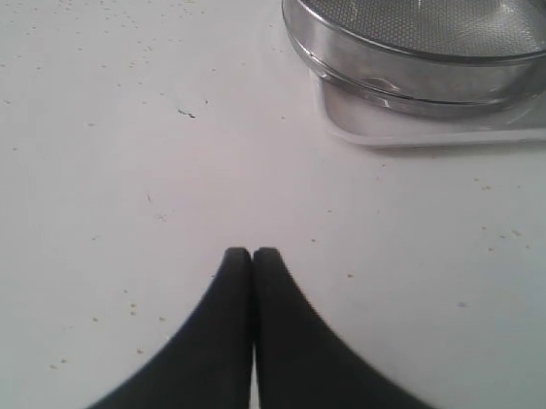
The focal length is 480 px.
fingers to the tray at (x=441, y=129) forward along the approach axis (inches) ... 7.3
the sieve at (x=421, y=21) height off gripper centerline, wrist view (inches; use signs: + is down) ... -1.6
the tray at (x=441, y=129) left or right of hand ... right
